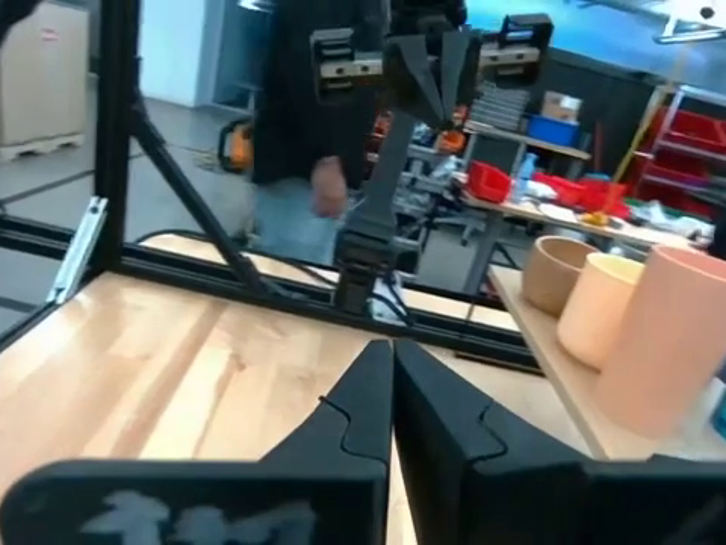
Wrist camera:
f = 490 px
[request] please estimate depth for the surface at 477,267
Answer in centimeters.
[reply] 277.5 centimeters
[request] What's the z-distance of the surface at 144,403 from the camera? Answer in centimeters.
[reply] 47.0 centimeters
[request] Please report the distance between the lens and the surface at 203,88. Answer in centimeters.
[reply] 510.0 centimeters
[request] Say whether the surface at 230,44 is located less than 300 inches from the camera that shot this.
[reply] yes
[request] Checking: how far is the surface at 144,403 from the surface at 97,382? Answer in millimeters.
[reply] 57 millimeters
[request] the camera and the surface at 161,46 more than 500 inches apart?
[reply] no
